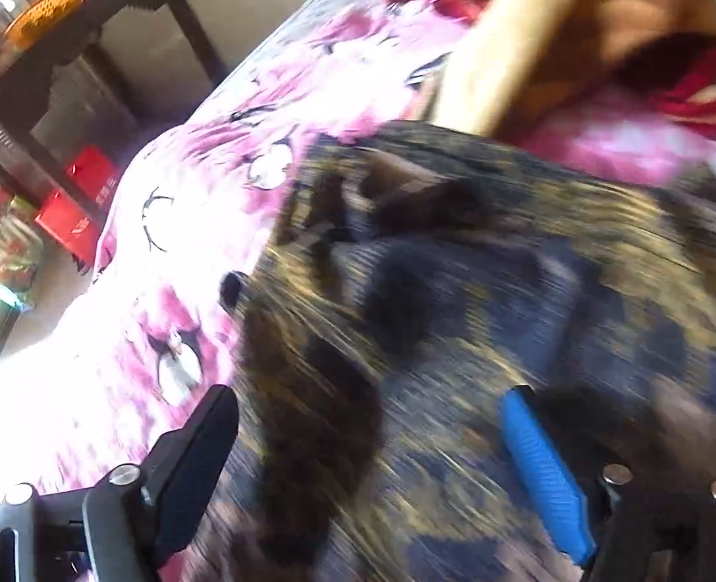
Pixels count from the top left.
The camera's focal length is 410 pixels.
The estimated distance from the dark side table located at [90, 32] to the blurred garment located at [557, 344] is 60.8 inches.
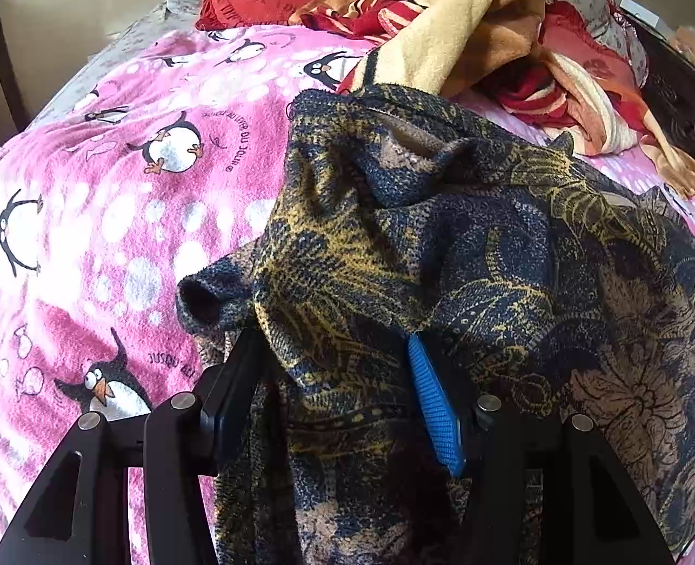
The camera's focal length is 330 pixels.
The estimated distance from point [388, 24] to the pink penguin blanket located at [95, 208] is 9.4 inches.
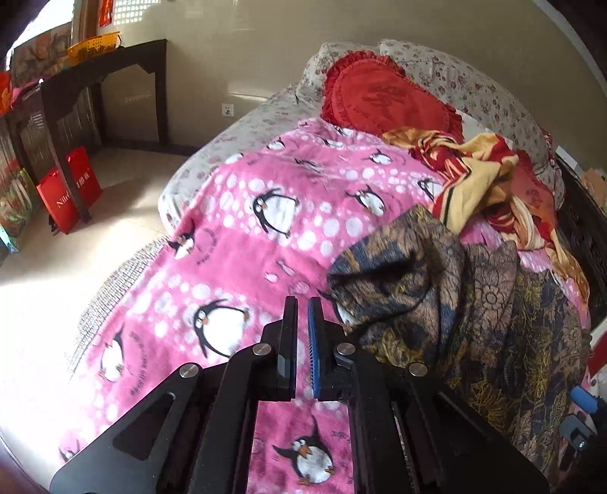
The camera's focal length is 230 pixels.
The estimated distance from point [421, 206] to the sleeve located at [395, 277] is 3.5 inches.
